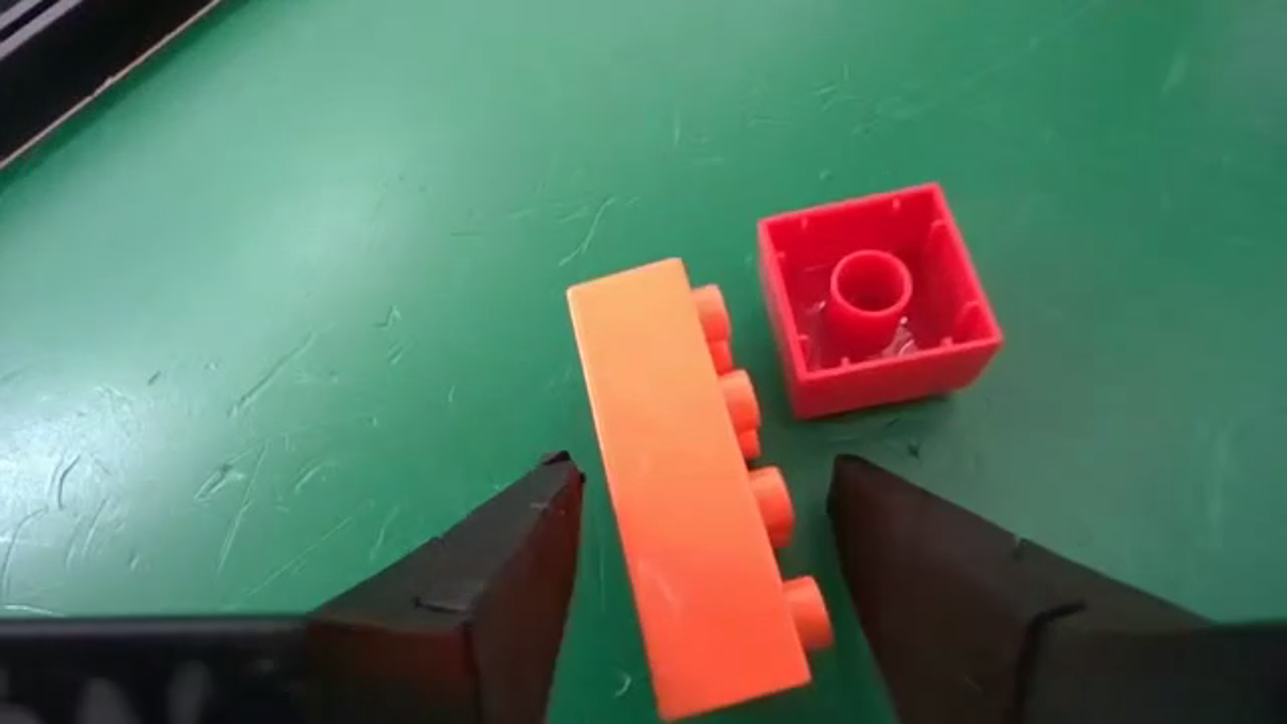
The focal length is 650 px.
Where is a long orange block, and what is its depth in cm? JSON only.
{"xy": [730, 620], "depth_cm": 9.1}
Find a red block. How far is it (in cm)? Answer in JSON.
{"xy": [887, 330], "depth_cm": 11.2}
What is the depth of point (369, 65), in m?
0.195
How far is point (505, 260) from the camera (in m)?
0.159
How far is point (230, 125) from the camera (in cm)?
19.4
